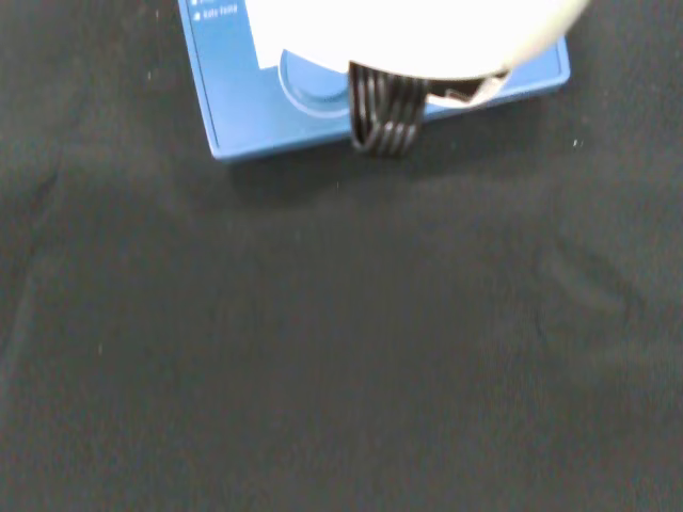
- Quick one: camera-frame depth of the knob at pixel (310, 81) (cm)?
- 28.2 cm
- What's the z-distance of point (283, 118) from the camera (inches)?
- 11.4 in
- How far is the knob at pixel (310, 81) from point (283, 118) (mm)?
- 20 mm
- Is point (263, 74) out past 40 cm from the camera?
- no
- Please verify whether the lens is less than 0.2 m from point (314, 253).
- no
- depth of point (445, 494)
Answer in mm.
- 254 mm
